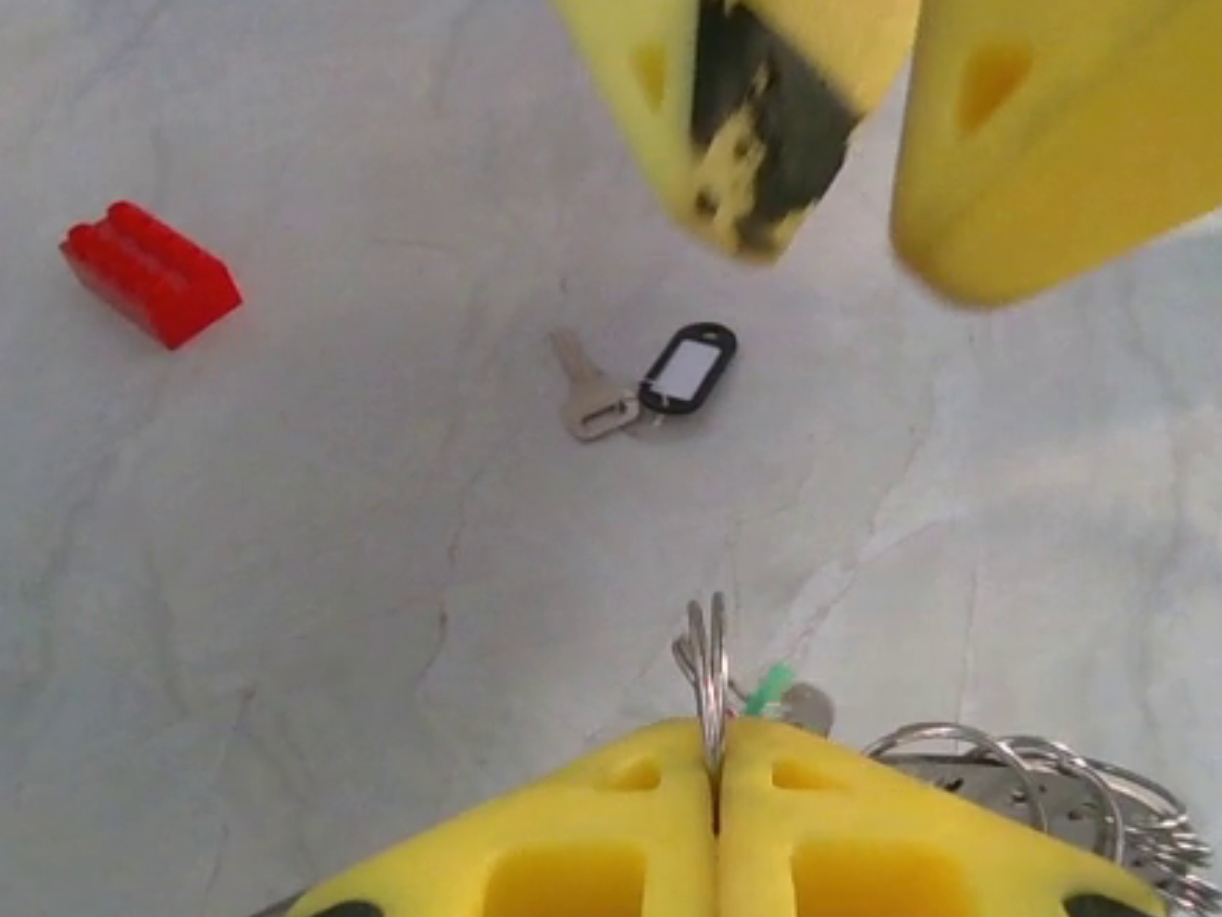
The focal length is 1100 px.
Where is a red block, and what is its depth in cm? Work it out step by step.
Position in the image: (129, 257)
Edges: (122, 310), (179, 234)
Size in pixels = √((179 - 122)² + (310 - 234)²) = 95 px
True size ≈ 3.3 cm
Depth = focal length · true size / size in pixels = 1100 · 3.3 / 95 = 38.2 cm
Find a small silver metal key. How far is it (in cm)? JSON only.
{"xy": [598, 407], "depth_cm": 35.6}
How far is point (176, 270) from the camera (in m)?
0.387
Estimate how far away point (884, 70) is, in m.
0.108
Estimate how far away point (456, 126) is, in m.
0.472
